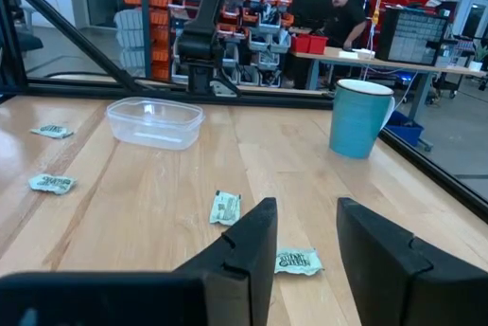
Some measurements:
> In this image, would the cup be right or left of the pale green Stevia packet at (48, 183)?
right
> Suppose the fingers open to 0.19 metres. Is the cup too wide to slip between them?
No.
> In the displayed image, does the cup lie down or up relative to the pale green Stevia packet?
up
